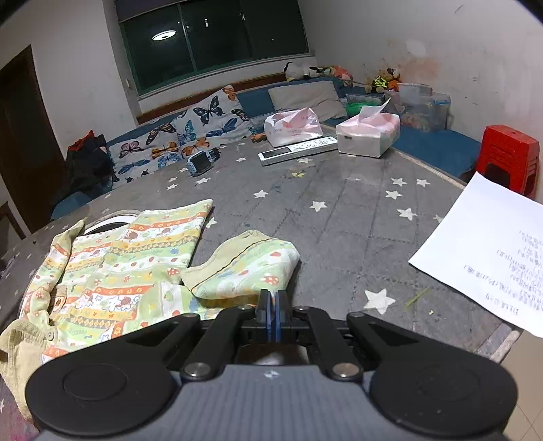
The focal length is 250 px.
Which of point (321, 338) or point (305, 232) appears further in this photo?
point (305, 232)

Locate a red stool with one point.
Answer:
(509, 156)

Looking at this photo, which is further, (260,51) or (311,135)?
(260,51)

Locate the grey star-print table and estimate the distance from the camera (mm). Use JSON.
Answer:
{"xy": [339, 217], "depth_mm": 286}

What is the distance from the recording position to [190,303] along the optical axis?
8.08 inches

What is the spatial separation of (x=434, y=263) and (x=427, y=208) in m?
0.097

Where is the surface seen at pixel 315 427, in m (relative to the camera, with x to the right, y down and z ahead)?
(0.008, 0.037, 0.037)

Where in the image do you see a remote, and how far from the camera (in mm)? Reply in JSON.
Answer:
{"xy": [299, 151], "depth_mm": 455}

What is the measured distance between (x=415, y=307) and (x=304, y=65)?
96.26 inches

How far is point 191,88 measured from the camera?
2.195 m

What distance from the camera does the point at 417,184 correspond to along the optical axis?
1.019 ft

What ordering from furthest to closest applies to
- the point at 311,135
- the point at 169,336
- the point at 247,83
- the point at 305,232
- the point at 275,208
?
the point at 247,83 → the point at 311,135 → the point at 275,208 → the point at 305,232 → the point at 169,336

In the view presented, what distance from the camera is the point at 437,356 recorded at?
0.053 metres

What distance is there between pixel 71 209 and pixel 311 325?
1.685 meters

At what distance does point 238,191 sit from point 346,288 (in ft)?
0.834

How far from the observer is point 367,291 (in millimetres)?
197

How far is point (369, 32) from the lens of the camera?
152.7 cm

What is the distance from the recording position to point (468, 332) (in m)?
0.138

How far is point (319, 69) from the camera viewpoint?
200.0 centimetres

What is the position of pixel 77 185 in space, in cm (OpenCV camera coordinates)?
(-128.7, -32.9, 129.2)
